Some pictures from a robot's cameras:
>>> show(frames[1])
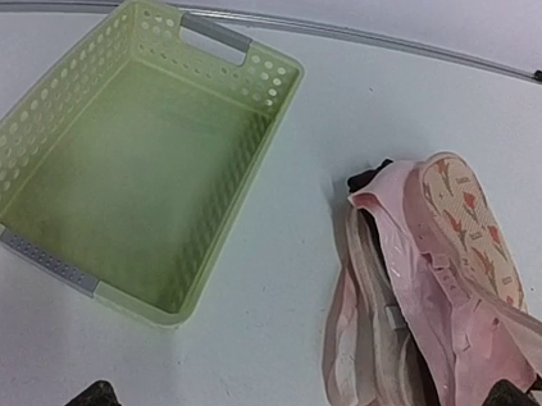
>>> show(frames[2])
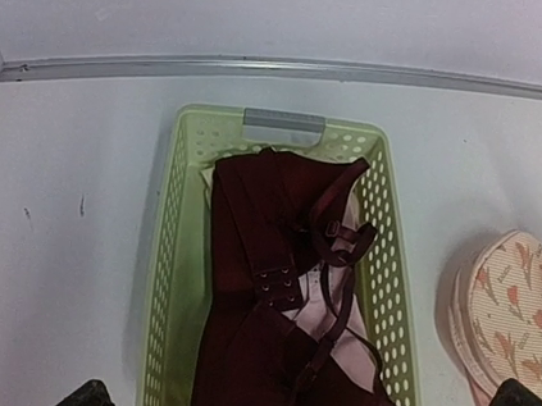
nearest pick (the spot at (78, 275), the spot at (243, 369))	the spot at (243, 369)
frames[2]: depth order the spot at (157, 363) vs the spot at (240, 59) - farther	the spot at (240, 59)
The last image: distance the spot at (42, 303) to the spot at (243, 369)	0.21 metres
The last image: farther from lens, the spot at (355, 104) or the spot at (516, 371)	the spot at (355, 104)
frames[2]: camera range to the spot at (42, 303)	0.37 metres
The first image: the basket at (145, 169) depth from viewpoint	0.42 metres
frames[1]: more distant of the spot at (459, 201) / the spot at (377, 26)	the spot at (377, 26)
